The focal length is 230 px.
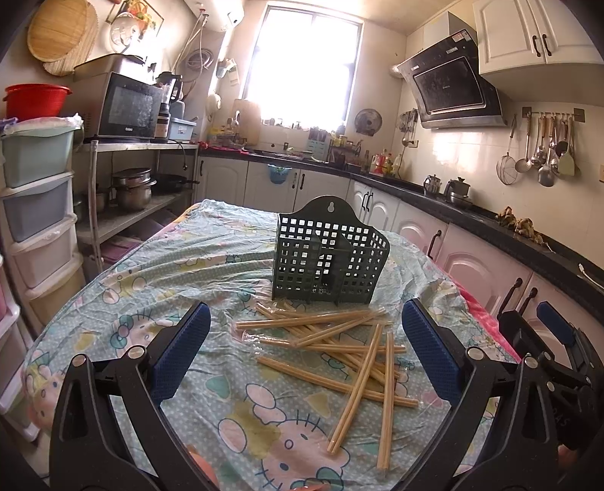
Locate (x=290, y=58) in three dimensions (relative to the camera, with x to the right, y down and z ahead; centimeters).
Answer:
(-12.0, -200.9, 193.6)

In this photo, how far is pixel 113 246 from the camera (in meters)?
0.797

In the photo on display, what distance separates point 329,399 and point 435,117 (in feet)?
6.254

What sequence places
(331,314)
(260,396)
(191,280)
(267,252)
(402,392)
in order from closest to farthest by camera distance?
(260,396) < (402,392) < (331,314) < (191,280) < (267,252)

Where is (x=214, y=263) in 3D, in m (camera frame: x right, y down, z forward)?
(-0.166, 0.034, 0.426)

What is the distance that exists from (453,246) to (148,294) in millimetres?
843

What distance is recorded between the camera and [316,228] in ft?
1.321

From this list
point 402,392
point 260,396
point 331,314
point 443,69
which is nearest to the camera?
point 260,396

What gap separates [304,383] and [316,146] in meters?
2.292

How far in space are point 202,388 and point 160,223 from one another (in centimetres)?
136.7

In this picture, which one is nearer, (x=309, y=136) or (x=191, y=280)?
(x=191, y=280)

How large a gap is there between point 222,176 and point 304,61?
159.4 centimetres

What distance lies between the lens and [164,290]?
31.9 cm

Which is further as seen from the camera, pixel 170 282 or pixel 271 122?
pixel 271 122

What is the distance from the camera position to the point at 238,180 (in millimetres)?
1751

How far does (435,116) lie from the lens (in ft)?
4.508

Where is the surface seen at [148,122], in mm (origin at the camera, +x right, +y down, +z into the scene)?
(-714, -568, 808)

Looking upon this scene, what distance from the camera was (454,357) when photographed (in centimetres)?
6.3

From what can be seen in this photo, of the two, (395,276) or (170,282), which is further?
(395,276)

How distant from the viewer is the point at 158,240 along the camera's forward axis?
1.518ft

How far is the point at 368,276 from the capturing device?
0.373 meters

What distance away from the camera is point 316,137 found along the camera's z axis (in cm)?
219.0

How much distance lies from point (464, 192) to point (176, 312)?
1.476 meters
